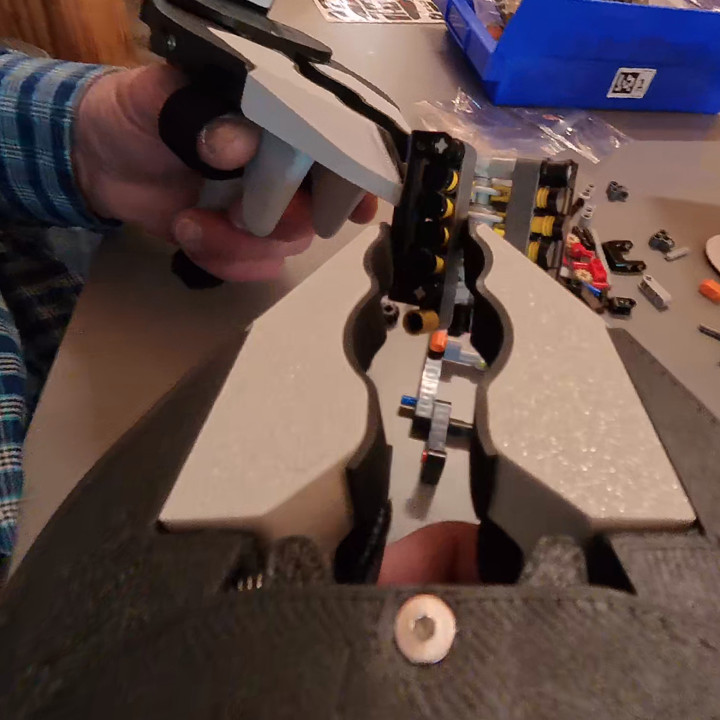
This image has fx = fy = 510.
Camera distance of the surface at 298,363? Use a full sentence. Answer: The camera sees the surface at 298,363 at a depth of 8.9 cm.
Can you tell how far the surface at 660,474 is from the camera? Use a full sentence. Answer: Seen from the camera, the surface at 660,474 lies at a depth of 6.7 cm.
What distance is the surface at 61,95 from the camera at? Use a full sentence. Answer: In camera coordinates, the surface at 61,95 has a depth of 23.5 cm.
Which is nearest the camera out of the surface at 566,18 and the surface at 225,377? Use a full sentence. Answer: The nearer to the camera, of the surface at 566,18 and the surface at 225,377, is the surface at 225,377.
Looking at this photo, what's the depth of the surface at 282,399? Use a full sentence. Answer: Along the camera's viewing axis, the surface at 282,399 is 8.3 cm out.
Could you estimate how far the surface at 126,269 is from the camera? Use a full sentence. Answer: From the viewpoint of this photo, the surface at 126,269 is 29.1 cm away.
Measure the straight-line distance from the surface at 282,399 to the surface at 298,363. Reply in plain English. Answer: Straight-line distance, the surface at 282,399 to the surface at 298,363: 0.8 cm.
